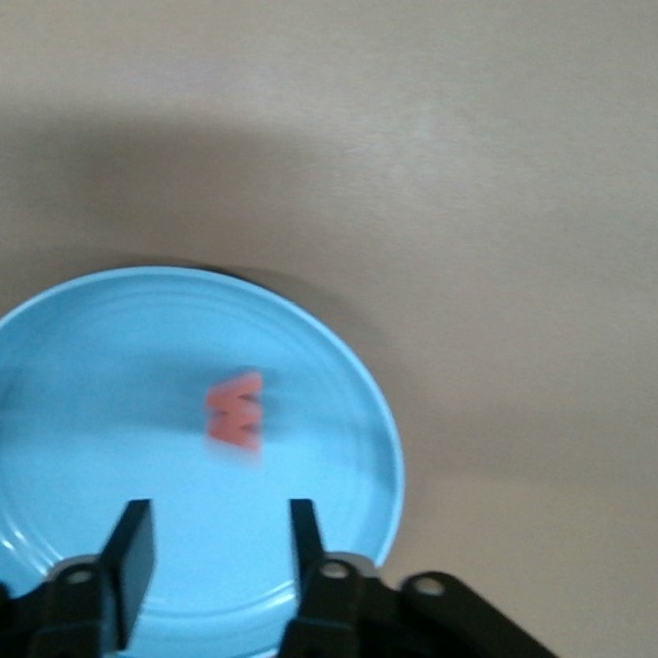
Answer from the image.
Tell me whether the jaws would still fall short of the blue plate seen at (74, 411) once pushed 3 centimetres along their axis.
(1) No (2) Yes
2
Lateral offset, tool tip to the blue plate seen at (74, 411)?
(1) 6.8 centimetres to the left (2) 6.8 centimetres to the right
1
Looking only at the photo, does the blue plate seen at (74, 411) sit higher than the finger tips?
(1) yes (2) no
1
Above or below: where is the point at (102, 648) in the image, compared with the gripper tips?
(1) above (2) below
2
